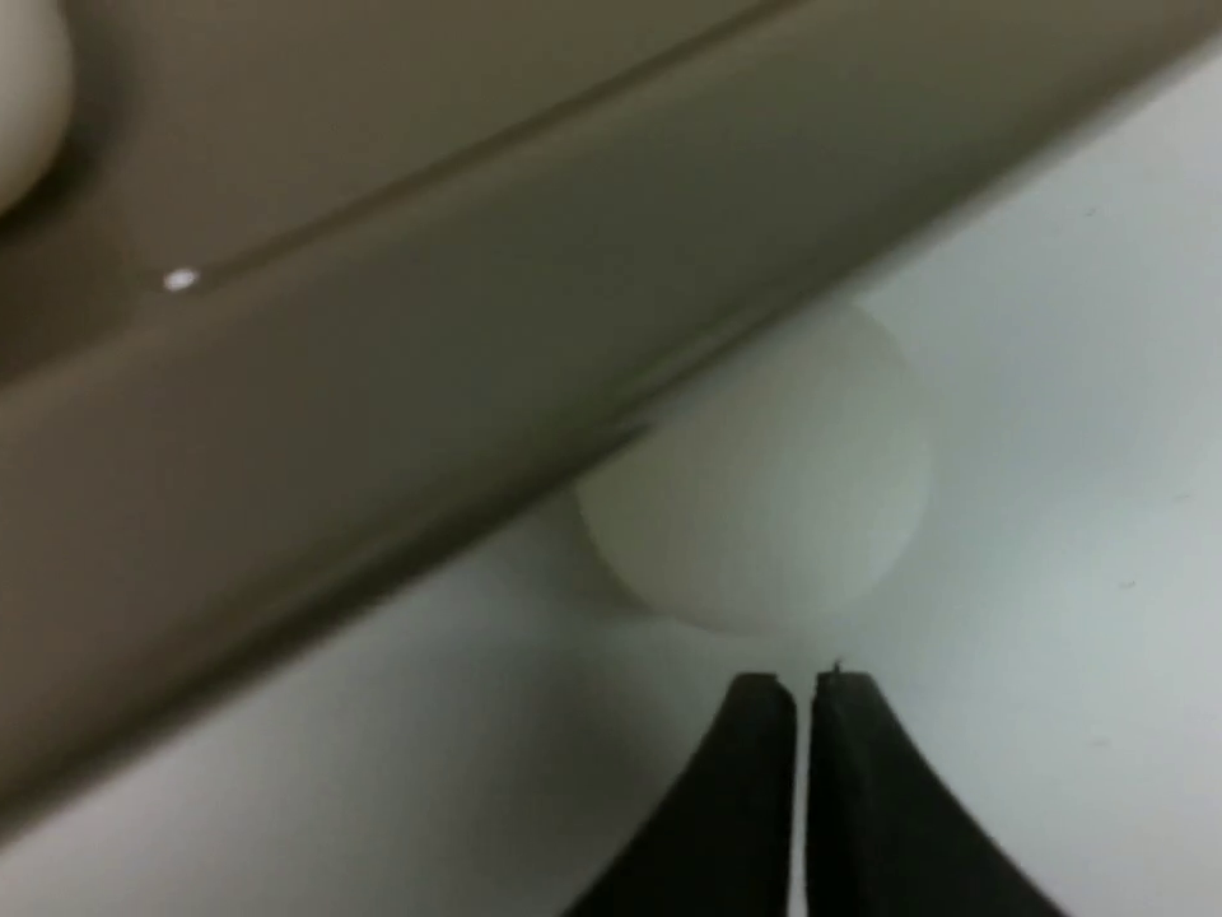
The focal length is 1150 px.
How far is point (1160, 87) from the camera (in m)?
0.208
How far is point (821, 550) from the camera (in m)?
0.154
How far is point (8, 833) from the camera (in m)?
0.121
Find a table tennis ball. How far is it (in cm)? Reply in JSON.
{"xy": [756, 507], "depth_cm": 15.3}
